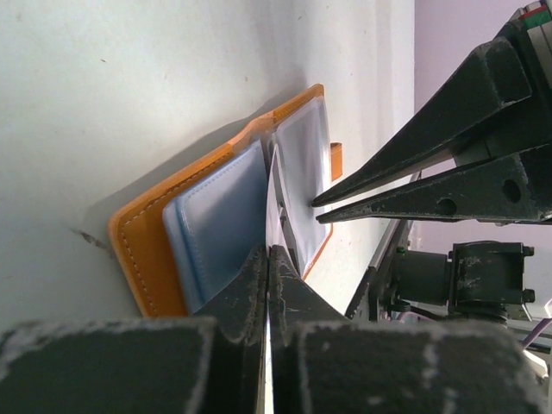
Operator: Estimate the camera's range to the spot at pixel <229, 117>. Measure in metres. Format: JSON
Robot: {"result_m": 0.151}
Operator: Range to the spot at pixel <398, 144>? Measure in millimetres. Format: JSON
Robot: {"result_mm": 160}
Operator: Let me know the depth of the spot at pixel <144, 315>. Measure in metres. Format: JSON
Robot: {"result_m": 0.113}
